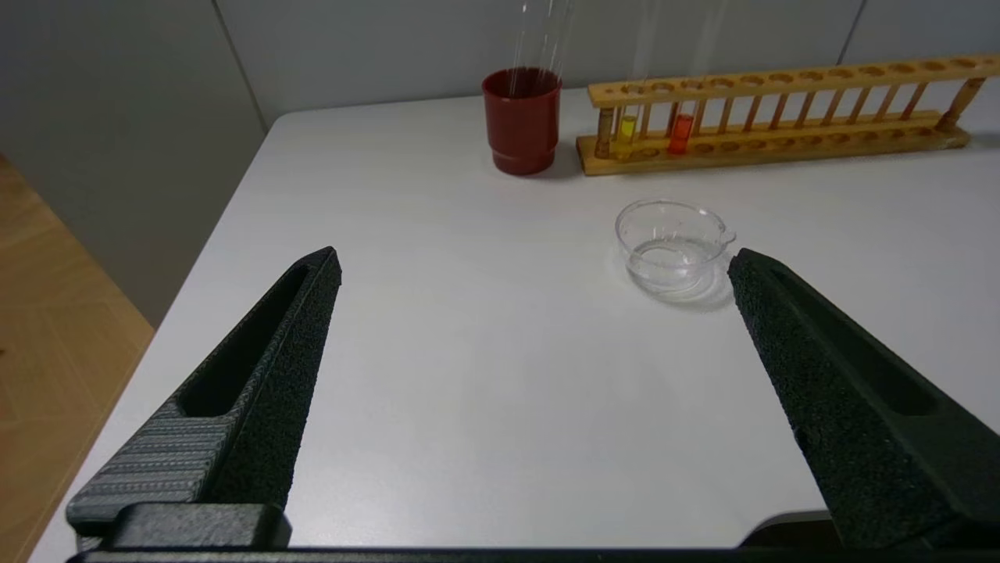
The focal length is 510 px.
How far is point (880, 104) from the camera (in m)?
0.59
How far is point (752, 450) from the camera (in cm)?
31.0
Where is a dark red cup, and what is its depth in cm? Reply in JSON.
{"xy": [522, 106], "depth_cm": 48.5}
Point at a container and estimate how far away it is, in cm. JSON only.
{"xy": [675, 237], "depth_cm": 45.4}
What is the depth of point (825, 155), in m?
0.53
